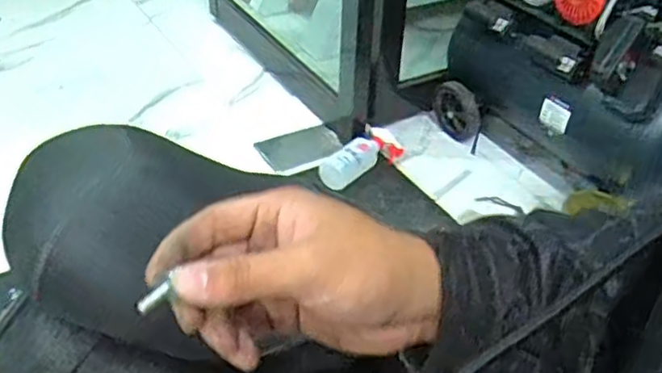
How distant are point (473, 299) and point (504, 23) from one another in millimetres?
1023

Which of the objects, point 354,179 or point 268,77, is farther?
point 268,77

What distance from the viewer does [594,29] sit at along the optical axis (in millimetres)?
1107

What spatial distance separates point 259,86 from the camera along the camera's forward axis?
1657 mm

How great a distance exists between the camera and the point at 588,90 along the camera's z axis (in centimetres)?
116.1

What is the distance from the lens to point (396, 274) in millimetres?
323

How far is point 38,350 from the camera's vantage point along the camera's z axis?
29.63 inches

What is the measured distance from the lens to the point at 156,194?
0.670m

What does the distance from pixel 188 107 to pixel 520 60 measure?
2.708ft

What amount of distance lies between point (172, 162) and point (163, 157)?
0.67 inches

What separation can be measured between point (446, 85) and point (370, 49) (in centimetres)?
18.9

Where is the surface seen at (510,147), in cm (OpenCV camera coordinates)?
(39.8, -8.7, 140.9)

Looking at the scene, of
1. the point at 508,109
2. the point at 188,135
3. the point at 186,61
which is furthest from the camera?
the point at 186,61

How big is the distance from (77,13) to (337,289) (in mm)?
1862

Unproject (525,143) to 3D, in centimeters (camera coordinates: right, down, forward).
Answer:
(41.9, -9.3, 136.7)

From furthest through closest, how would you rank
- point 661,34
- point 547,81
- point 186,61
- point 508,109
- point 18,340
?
point 186,61 > point 508,109 > point 547,81 > point 661,34 > point 18,340

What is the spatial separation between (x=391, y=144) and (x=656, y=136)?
0.520 m

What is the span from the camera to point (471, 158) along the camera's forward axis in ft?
4.643

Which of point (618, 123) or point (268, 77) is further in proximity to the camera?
point (268, 77)

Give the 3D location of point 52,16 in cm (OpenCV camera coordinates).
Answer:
(-81.9, -49.9, 186.7)

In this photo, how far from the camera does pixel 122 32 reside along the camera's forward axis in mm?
1835

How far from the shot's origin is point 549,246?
0.347 metres

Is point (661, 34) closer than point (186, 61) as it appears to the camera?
Yes
